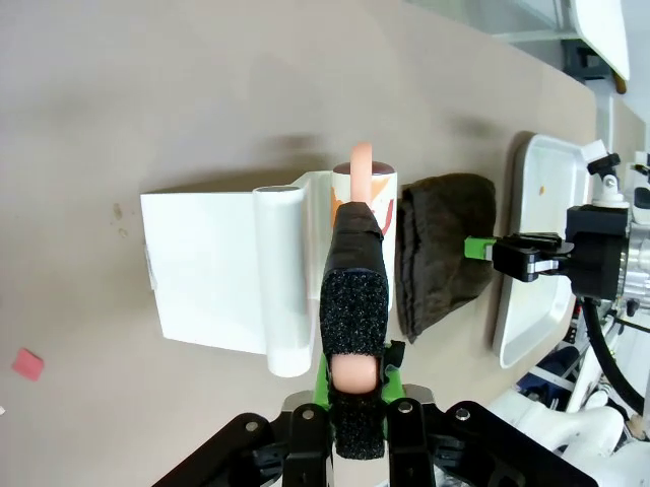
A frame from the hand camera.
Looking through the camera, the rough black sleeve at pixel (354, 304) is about 4 inches away.
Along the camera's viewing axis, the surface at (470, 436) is 3 inches out.
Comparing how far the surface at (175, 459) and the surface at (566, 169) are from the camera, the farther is the surface at (566, 169).
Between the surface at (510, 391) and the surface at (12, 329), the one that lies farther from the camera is the surface at (510, 391).
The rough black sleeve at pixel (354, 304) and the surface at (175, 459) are 11 inches apart.
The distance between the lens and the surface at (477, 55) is 14 inches.
